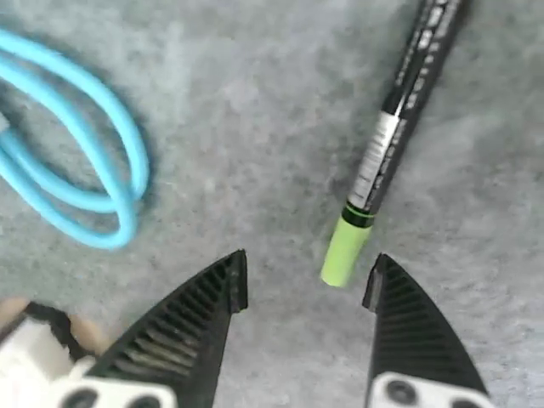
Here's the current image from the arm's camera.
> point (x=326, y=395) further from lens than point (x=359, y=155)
yes
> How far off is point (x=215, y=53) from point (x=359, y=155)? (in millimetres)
51
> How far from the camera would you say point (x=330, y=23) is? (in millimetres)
101
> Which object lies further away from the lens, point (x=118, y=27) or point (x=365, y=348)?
point (x=365, y=348)
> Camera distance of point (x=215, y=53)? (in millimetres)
107
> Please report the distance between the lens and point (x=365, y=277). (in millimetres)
140
